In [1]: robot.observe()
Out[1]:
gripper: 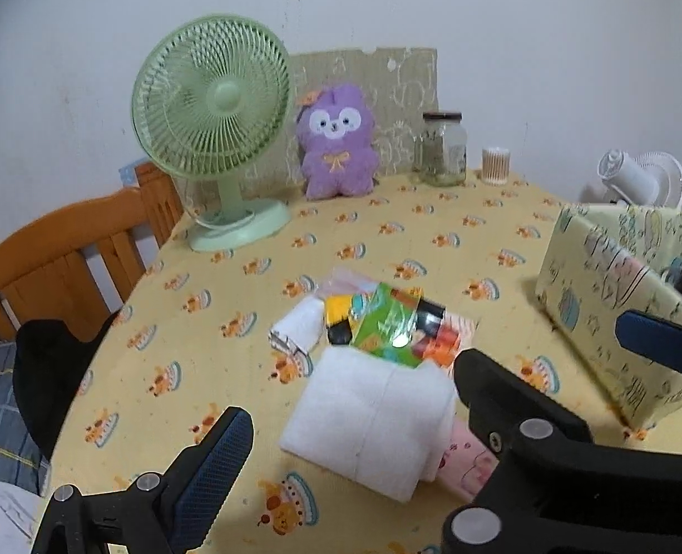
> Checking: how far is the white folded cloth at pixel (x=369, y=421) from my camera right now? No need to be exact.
Roughly 17 cm
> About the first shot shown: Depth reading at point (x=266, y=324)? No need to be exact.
Roughly 31 cm
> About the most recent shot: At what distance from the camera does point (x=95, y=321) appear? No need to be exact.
Roughly 75 cm
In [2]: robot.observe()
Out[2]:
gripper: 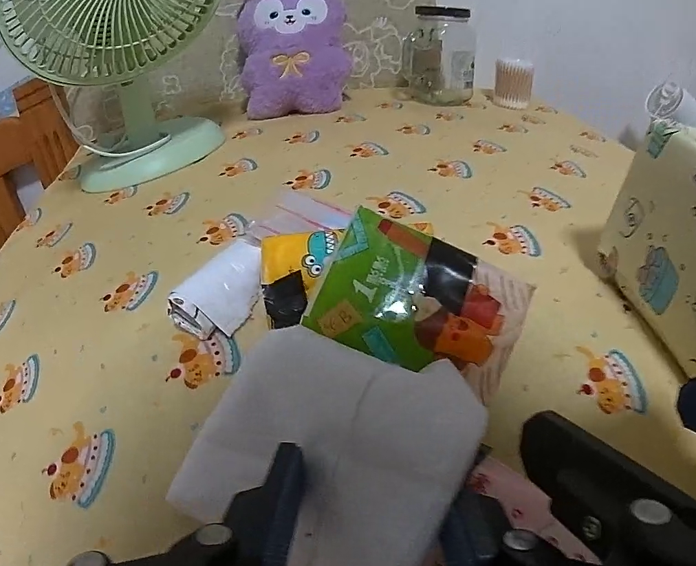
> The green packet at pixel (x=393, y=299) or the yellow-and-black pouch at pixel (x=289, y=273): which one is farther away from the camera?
The yellow-and-black pouch
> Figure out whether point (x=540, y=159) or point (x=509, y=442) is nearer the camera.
Point (x=509, y=442)
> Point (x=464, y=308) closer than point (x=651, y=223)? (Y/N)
Y
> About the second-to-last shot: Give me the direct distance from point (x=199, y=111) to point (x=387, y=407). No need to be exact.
Roughly 37 cm
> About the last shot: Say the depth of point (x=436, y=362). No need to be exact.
Roughly 13 cm
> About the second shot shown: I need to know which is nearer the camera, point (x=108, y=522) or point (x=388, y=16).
Point (x=108, y=522)
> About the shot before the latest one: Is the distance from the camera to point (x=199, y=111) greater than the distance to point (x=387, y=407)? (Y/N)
Y
